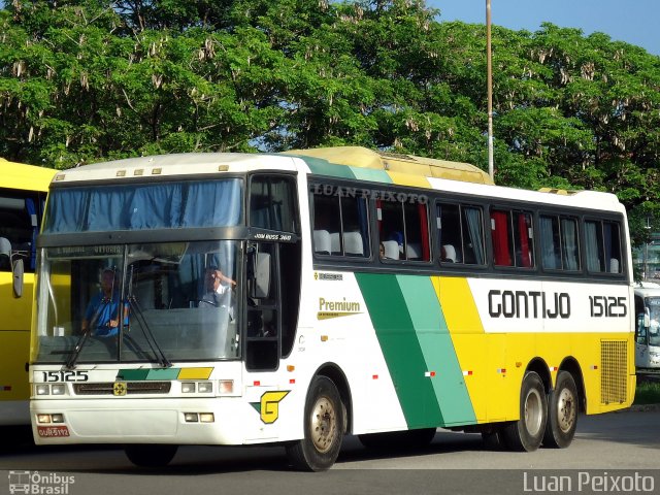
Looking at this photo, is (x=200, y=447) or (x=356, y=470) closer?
(x=356, y=470)

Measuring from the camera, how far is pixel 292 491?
1309cm

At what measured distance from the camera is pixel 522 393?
19594 millimetres

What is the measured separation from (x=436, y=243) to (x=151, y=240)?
4.59 meters

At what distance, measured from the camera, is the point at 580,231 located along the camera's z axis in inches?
851

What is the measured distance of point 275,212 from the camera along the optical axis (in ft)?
49.6

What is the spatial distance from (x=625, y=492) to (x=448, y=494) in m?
1.66

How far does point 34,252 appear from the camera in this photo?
19438 mm

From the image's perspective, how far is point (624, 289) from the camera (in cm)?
2266

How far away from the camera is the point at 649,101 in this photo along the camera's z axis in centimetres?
4819

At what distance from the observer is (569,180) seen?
155 feet

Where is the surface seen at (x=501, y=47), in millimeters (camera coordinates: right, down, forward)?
(5707, -6632, 48344)

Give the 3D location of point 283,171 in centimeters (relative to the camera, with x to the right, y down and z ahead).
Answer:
(-49, -80, 1527)

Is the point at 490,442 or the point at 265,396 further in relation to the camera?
the point at 490,442

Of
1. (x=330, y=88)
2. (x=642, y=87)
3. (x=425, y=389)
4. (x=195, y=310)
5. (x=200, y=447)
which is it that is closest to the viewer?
(x=195, y=310)

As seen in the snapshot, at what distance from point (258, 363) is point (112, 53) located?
774 inches

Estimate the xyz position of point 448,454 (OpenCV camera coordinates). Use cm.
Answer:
(153, 267, 1881)

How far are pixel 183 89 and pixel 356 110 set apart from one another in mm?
7576

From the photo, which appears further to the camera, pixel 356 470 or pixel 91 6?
pixel 91 6

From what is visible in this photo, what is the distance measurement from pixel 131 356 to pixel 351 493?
2878 millimetres

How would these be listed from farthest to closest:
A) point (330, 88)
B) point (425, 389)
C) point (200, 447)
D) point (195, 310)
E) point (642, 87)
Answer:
point (642, 87)
point (330, 88)
point (200, 447)
point (425, 389)
point (195, 310)

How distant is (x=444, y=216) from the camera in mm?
18344

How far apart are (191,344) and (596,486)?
4142 mm
